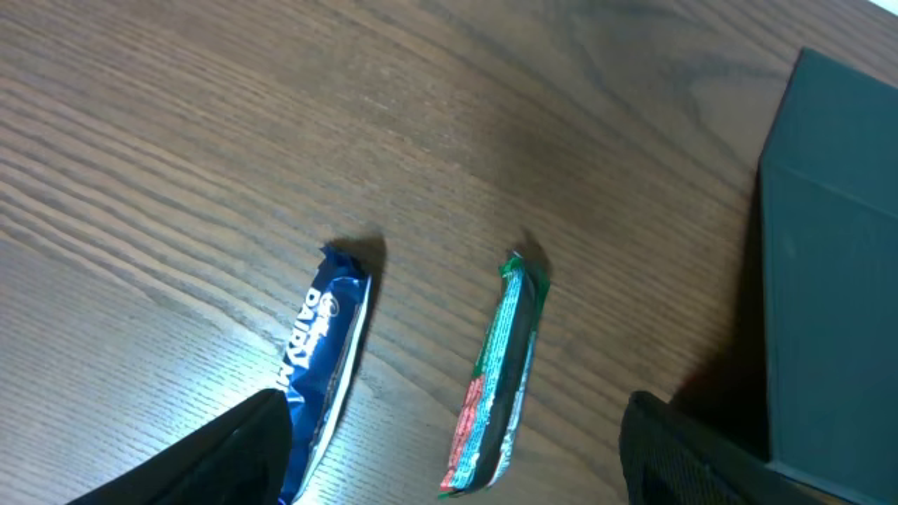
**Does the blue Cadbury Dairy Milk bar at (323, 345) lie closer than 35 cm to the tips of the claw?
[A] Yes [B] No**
A

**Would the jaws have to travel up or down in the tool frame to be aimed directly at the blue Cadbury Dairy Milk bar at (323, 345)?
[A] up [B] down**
B

